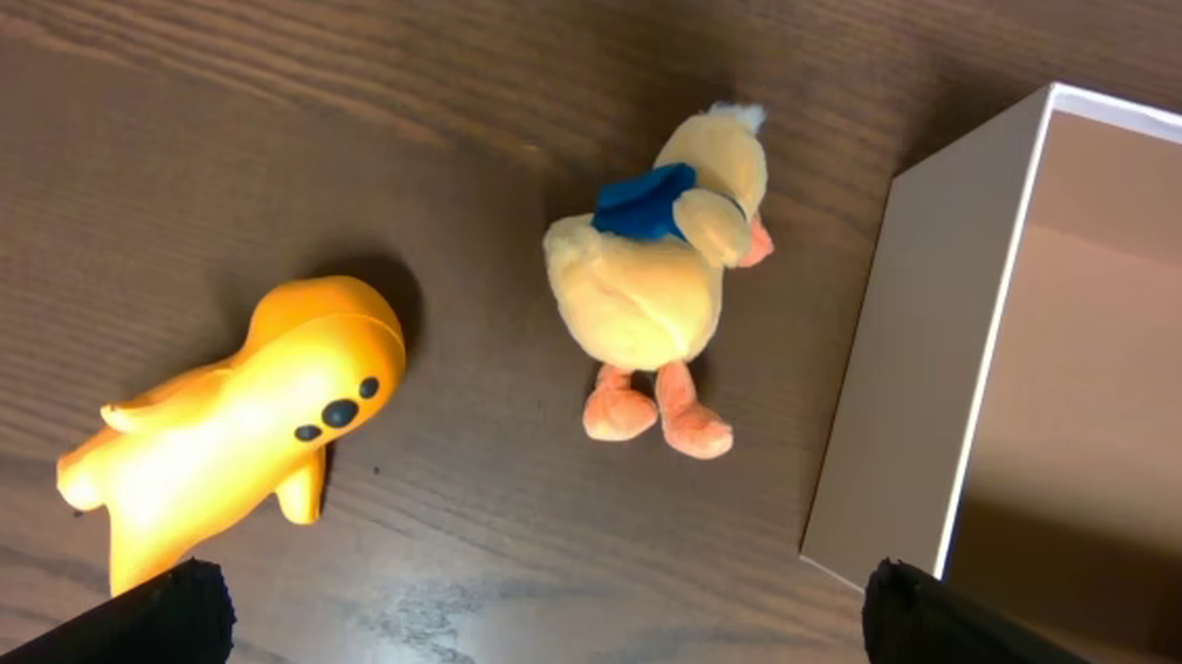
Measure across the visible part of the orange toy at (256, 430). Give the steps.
Physical span ≈ 12.9 cm
Edges: (111, 532), (399, 332)
Apparent span = √((399 - 111)² + (532 - 332)²) = 351 px
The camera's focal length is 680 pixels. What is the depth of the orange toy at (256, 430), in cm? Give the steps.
Depth = focal length × physical span / apparent span = 680 × 12.9 / 351 = 25.0 cm
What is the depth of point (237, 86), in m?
0.32
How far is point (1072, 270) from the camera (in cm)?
32.2
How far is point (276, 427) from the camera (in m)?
0.25
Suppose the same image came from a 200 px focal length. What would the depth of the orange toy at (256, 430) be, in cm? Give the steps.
Depth = focal length × physical span / apparent span = 200 × 12.9 / 351 = 7.4 cm
